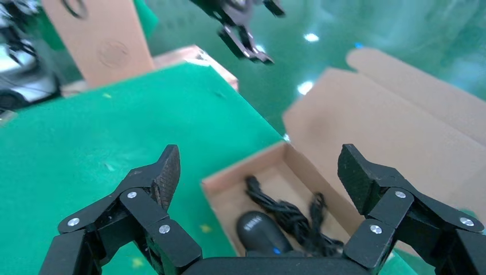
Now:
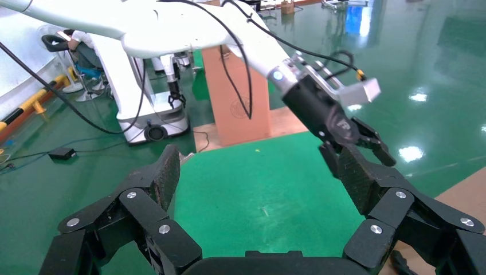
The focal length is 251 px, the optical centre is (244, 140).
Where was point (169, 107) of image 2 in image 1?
[15, 65]
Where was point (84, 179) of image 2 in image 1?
out of view
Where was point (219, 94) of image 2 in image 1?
[77, 38]
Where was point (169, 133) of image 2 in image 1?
[28, 98]
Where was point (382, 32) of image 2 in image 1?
out of view
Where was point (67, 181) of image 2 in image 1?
out of view
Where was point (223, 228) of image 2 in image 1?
[47, 200]
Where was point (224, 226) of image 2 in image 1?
[49, 196]
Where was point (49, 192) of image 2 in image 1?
out of view
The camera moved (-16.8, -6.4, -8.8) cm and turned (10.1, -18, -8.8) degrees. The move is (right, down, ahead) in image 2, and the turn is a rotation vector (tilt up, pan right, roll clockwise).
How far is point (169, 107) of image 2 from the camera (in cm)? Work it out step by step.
Same point in image 1: (15, 65)
Lens distortion: small
Corrected for the turn = (15, 65) rotated by (-10.1, 18, 8.8) degrees = (143, 99)
Disparity in x = 143 − 169 = -26 px
Pixels from centre = 143 − 244 = -101 px
Depth = (focal length × move right − pixels from centre × move ahead) / disparity = (251 × (-16.8) − (-101) × (-8.8)) / (-26) = (-4216.8 − 888.8) / (-26) = -5105.6 / (-26) = 196.4 cm
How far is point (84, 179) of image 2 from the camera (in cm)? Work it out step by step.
Same point in image 1: out of view, so can't triangulate
Estimated depth ≈ 179.6 cm
